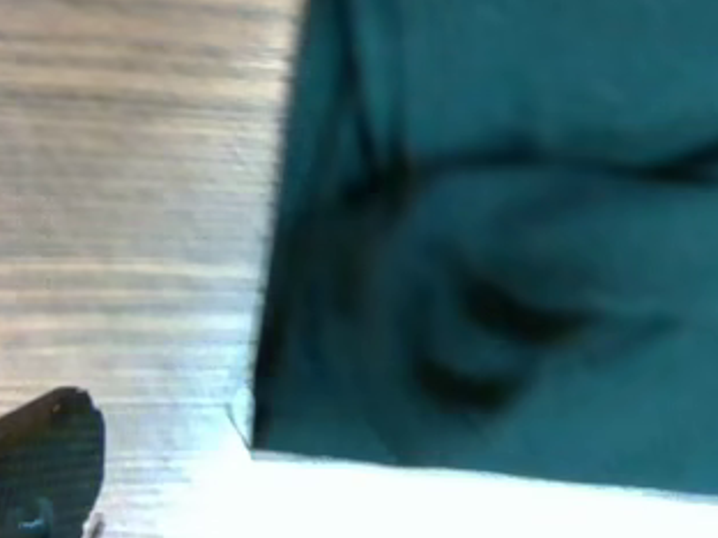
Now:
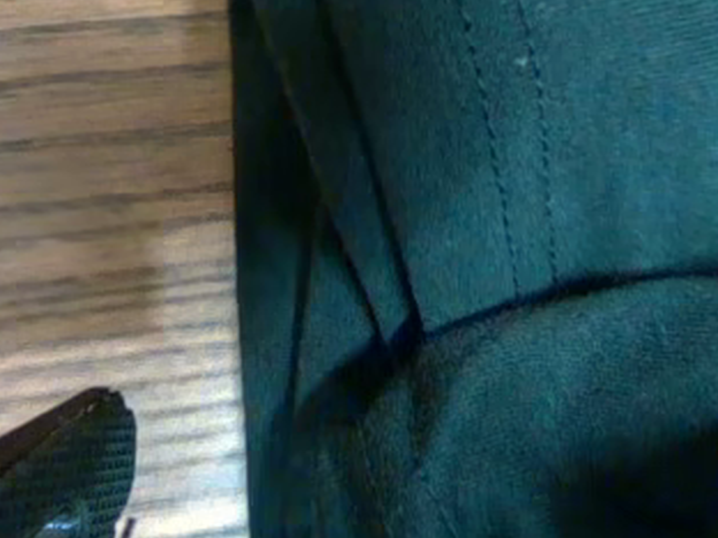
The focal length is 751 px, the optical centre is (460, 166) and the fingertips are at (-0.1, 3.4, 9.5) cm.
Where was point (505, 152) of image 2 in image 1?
[469, 65]
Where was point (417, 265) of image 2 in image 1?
[405, 127]
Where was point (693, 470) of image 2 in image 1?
[553, 288]
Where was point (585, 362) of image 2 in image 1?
[499, 209]
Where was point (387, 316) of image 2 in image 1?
[382, 156]
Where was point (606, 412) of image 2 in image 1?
[506, 242]
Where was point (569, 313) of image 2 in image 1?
[496, 178]
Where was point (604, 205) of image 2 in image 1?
[527, 109]
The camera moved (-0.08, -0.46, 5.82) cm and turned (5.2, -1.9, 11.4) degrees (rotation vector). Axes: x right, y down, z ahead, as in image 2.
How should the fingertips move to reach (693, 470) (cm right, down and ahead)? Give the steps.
Same point in image 1: (553, 288)
Lens distortion: small
Corrected for the turn = (553, 288) rotated by (-5.2, 1.9, -11.4) degrees = (610, 336)
Parallax in y = 336 - 470 = -134 px
Pixels from centre = 336 - 166 = 170 px
Depth = (focal length * move down - pixels from centre * move ahead) / parallax = (751 * (-0.46) - 170 * 5.82) / (-134) = (-345.46 - 989.4) / (-134) = -1334.86 / (-134) = 10.0 cm
Right of the camera = (x - centre x) * depth / focal length = (693 - 460) * 10.0 / 751 = 3.1 cm
Down from the camera = (y - centre y) * depth / focal length = (470 - 166) * 10.0 / 751 = 4.0 cm
From the fingertips = (right, down, depth) - fingertips = (3.1, 4.0, 10.0) - (-0.1, 3.4, 9.5) = (3.2, 0.6, 0.5) cm
Between the fingers? maybe
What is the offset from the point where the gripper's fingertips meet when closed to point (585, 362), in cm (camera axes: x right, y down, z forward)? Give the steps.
Same point in image 1: (499, 209)
Lens distortion: small
Corrected for the turn = (499, 209) rotated by (-5.2, 1.9, -11.4) degrees = (539, 266)
Parallax in y = 266 - 362 = -96 px
Pixels from centre = 266 - 166 = 100 px
Depth = (focal length * move down - pixels from centre * move ahead) / parallax = (751 * (-0.46) - 100 * 5.82) / (-96) = (-345.46 - 582) / (-96) = -927.46 / (-96) = 9.7 cm
Right of the camera = (x - centre x) * depth / focal length = (585 - 460) * 9.7 / 751 = 1.6 cm
Down from the camera = (y - centre y) * depth / focal length = (362 - 166) * 9.7 / 751 = 2.5 cm
From the fingertips = (right, down, depth) - fingertips = (1.6, 2.5, 9.7) - (-0.1, 3.4, 9.5) = (1.7, -0.9, 0.2) cm
Between the fingers? yes
